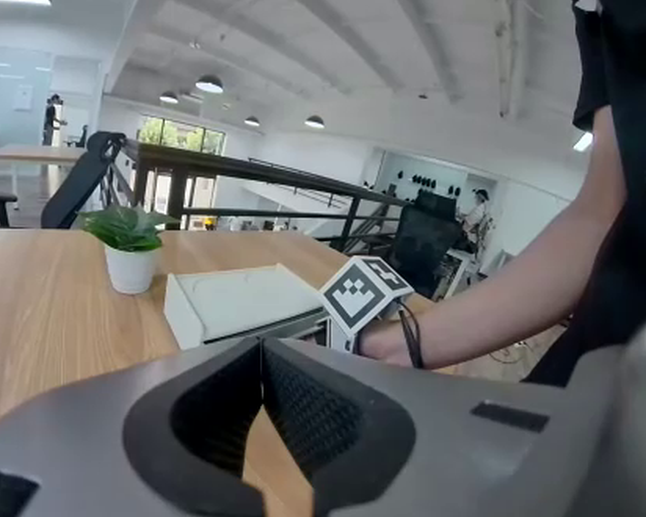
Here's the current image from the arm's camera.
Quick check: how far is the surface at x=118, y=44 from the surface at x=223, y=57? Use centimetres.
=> About 279.6 centimetres.
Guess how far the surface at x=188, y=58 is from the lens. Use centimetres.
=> About 354.7 centimetres.
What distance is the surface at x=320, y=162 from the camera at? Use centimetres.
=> About 575.9 centimetres.
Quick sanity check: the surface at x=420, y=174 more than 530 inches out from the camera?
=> No.
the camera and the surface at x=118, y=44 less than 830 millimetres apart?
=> No.
